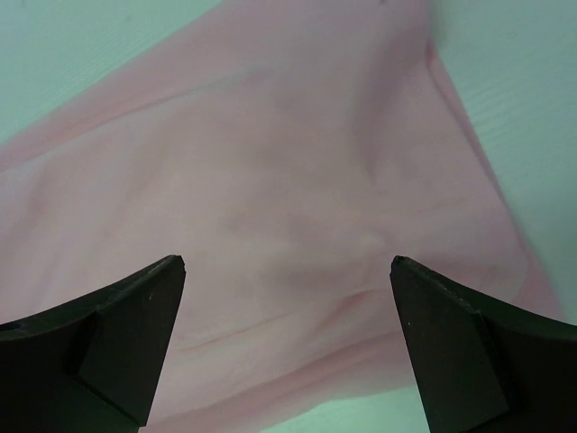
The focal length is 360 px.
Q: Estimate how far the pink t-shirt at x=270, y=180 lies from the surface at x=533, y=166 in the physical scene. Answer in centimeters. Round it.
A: 14
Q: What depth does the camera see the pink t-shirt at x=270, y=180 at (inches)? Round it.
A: 8
